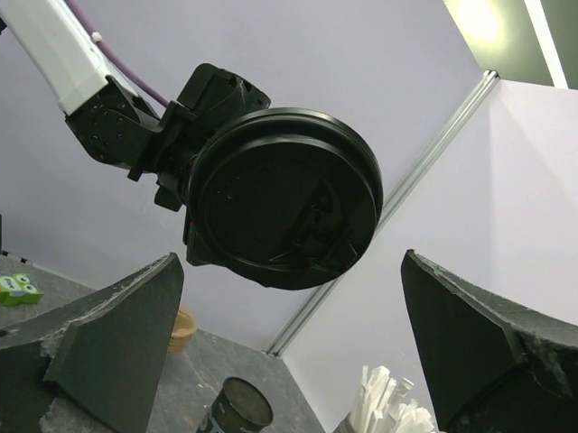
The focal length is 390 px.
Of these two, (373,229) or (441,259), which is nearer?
(373,229)

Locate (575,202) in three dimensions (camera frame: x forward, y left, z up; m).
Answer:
(0.728, -0.546, 0.027)

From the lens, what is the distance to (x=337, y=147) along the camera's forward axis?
156 mm

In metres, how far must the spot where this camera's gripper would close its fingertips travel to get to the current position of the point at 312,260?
0.032

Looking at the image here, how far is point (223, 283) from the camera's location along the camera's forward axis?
3.075ft

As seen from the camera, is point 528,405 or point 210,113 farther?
point 210,113

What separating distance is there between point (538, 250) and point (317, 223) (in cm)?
73.7

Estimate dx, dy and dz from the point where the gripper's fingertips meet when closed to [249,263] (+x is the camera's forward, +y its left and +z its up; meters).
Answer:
(0.035, 0.019, -0.005)

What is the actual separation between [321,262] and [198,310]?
0.813 metres

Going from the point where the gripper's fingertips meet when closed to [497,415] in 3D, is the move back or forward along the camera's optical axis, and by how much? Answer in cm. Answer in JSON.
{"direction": "back", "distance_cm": 7.0}

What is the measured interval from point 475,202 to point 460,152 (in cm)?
15.8

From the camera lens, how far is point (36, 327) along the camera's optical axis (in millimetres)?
81

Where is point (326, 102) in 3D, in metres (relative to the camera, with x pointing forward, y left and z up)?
(0.857, -0.083, 0.251)

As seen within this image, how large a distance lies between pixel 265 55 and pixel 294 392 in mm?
736

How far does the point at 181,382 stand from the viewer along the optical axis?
0.656 m

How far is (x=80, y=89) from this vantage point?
33.8 cm

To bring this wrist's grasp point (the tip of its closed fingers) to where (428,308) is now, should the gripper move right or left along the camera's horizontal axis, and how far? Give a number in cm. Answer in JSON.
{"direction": "right", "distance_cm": 4.2}

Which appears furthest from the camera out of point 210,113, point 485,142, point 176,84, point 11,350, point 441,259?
point 485,142

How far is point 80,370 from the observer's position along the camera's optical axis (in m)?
0.080

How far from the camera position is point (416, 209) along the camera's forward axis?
985mm

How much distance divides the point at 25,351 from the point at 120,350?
0.114 ft

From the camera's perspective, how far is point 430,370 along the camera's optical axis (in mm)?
118

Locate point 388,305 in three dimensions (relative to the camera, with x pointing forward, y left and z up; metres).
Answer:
(0.920, -0.237, -0.211)

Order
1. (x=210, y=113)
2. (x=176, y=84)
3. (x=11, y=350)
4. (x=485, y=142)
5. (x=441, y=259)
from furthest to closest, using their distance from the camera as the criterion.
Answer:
(x=485, y=142) > (x=441, y=259) > (x=176, y=84) > (x=210, y=113) > (x=11, y=350)

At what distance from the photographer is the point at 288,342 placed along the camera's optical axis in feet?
3.512

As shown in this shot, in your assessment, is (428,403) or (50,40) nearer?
(50,40)

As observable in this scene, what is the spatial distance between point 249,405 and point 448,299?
0.548m
